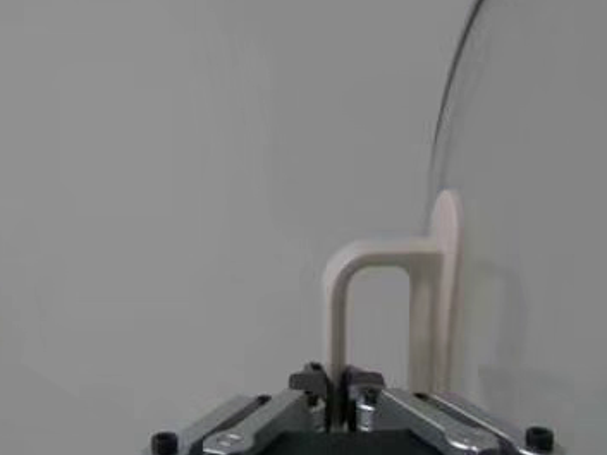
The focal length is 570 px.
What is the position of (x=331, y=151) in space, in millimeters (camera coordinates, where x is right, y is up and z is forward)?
(24, 65, 492)

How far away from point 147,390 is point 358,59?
0.364m

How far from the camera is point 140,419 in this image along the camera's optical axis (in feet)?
1.792

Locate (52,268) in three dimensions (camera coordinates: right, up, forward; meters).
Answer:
(-0.238, -0.039, 0.534)

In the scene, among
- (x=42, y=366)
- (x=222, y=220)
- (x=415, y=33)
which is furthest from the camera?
(x=42, y=366)

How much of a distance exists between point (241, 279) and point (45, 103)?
238 millimetres

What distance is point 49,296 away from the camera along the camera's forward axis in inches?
21.15

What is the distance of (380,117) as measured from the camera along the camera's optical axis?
19.06 inches

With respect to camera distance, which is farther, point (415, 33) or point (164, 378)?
point (164, 378)

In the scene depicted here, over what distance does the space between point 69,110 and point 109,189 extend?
0.079 meters

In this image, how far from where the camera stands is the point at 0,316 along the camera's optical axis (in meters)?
0.546

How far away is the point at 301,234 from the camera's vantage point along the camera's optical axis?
0.506 meters

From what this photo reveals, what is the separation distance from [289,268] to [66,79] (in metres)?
0.262

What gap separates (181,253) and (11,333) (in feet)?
0.637

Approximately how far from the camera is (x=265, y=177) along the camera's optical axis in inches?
19.69

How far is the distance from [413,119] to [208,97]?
0.582ft

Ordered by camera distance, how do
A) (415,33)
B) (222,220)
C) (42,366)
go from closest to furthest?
(415,33) → (222,220) → (42,366)

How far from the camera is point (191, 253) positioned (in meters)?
0.517

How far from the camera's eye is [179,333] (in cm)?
53.0

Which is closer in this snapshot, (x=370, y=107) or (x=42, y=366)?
(x=370, y=107)

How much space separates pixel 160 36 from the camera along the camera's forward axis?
19.39 inches

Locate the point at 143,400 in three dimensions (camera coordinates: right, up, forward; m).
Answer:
(-0.156, -0.169, 0.543)
